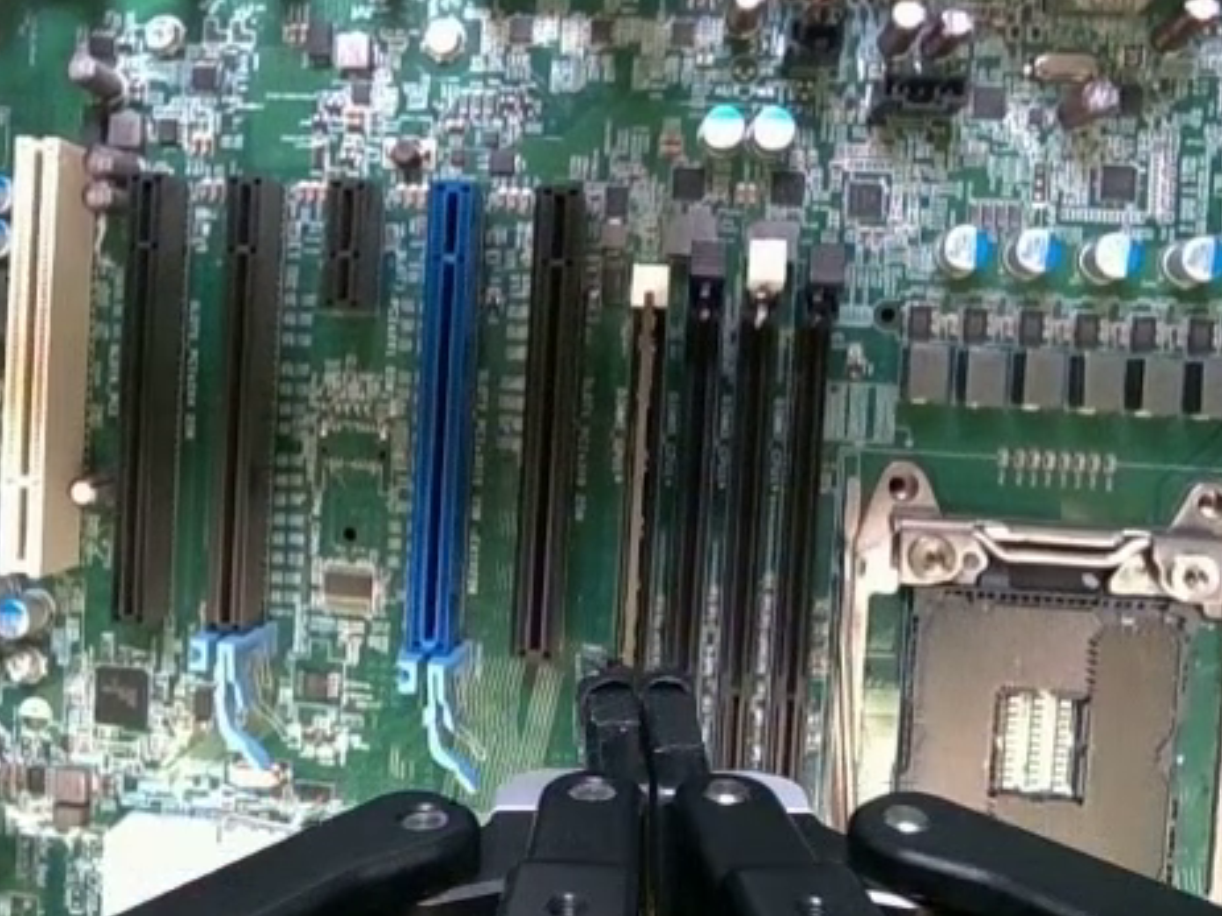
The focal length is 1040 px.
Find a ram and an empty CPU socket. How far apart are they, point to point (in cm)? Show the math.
Ram: pixel (640, 484), depth ≈ 19.6 cm
Empty CPU socket: pixel (1043, 695), depth ≈ 19.4 cm
Gap across the image ≈ 8.5 cm
Depth gap = 19.6 - 19.4 = 0.2 cm
Straight-line distance = √(gap across the image² + depth gap²) = √(8.5² + 0.2²) = 8.5 cm
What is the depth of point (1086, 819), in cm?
19.3
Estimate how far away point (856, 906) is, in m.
0.084
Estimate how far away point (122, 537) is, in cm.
20.6
